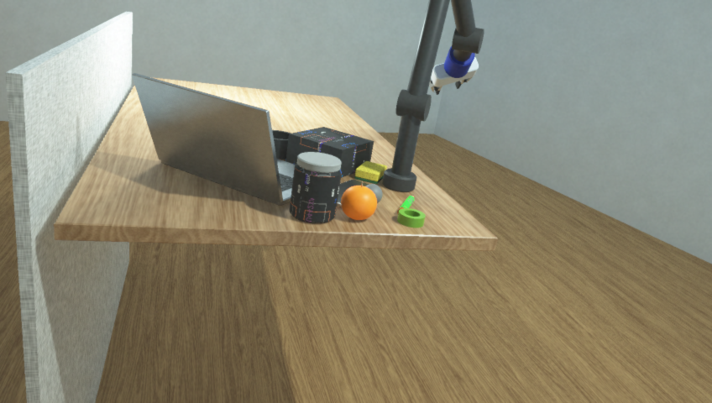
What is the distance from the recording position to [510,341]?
2199 millimetres

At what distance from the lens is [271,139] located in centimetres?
95.0

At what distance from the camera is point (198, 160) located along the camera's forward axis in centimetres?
109.4

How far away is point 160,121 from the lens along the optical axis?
1.081m

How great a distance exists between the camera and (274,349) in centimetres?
191.3

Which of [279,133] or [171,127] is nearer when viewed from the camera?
[171,127]

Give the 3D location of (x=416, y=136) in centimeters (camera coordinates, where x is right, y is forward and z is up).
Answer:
(13.5, 121.2, 14.4)

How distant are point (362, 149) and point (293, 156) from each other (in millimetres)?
165

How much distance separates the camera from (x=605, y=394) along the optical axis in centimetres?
196.7

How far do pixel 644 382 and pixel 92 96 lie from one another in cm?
210.0

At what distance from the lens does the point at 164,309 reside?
203.7 cm

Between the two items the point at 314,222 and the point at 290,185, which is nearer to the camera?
the point at 314,222

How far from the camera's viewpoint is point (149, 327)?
1919 mm

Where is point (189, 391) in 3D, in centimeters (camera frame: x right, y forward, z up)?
(-50.4, 165.6, -57.6)

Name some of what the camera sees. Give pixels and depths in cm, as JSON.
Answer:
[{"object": "laptop", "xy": [215, 138], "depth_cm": 102.5}, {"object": "sponge", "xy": [370, 172], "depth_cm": 125.7}, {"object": "box", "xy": [331, 144], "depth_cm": 125.6}]

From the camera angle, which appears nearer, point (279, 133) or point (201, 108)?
point (201, 108)

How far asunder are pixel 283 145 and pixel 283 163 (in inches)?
2.92

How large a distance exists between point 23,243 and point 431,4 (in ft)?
2.908
